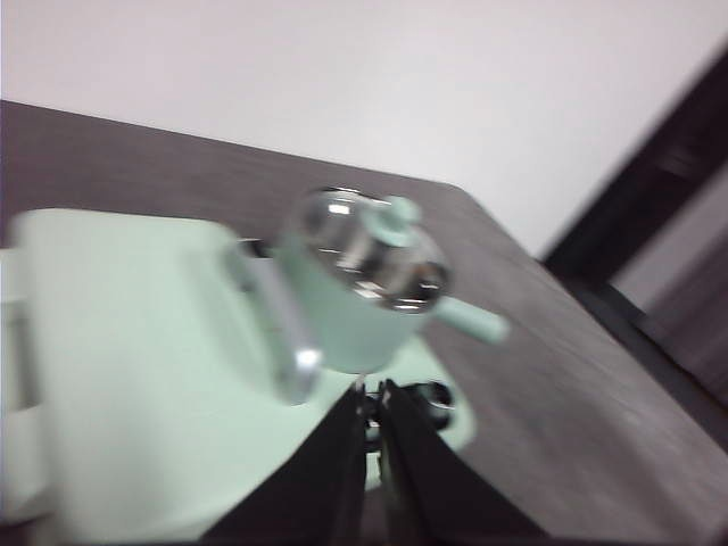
the lid sideways correction: left: 5 mm
tool tip to the lid along axis: 324 mm
